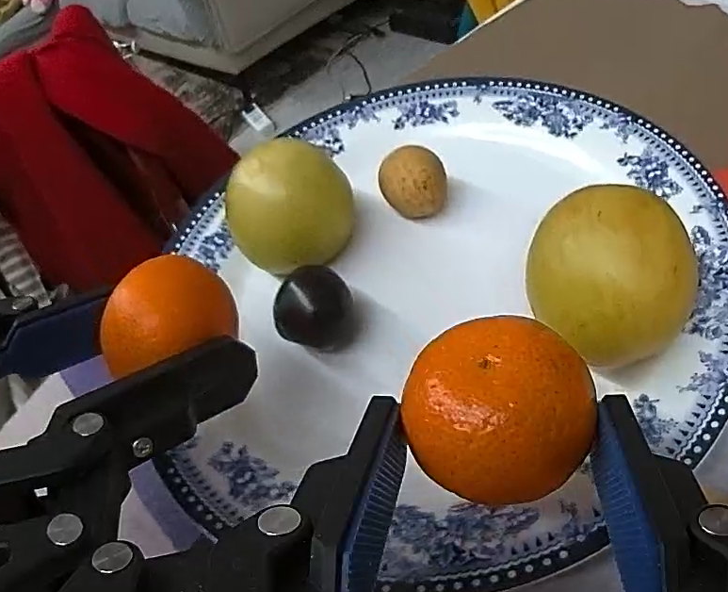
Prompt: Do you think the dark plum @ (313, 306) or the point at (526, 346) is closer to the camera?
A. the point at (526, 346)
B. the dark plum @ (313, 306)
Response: A. the point at (526, 346)

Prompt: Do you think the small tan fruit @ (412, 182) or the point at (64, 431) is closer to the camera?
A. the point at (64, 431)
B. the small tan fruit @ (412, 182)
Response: A. the point at (64, 431)

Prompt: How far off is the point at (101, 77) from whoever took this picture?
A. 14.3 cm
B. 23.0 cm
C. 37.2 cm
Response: C. 37.2 cm

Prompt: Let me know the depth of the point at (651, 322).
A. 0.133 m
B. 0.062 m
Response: A. 0.133 m

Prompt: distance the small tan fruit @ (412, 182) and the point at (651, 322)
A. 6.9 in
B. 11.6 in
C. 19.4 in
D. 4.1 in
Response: D. 4.1 in

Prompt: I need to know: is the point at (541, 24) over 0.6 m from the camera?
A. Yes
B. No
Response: B. No

